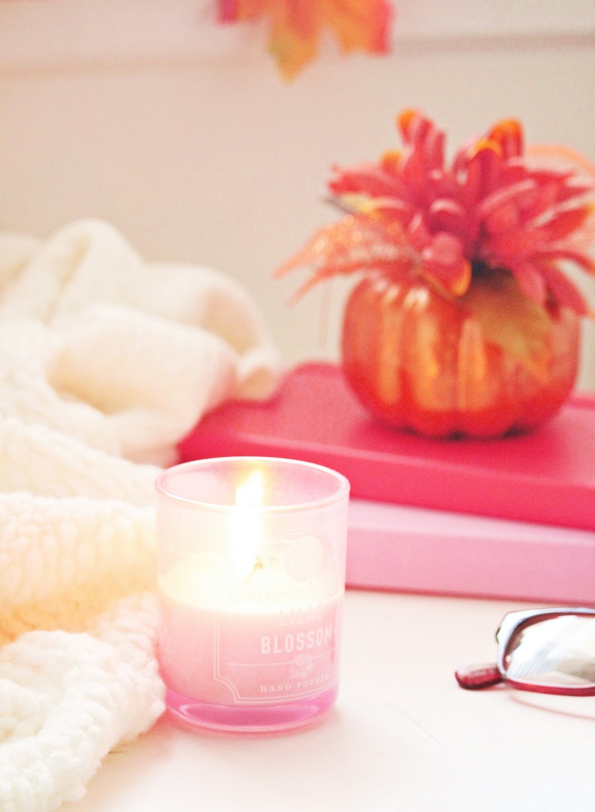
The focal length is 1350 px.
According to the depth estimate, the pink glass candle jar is 48.3 centimetres from the camera.
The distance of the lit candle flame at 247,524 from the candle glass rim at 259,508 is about 0.8 centimetres.
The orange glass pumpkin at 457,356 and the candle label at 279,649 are 27.6 centimetres apart.
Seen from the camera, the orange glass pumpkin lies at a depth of 71.8 centimetres.
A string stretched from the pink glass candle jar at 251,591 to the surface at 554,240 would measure 31.5 centimetres.
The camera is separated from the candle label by 48.4 centimetres.
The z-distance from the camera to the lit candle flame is 48.0 centimetres.
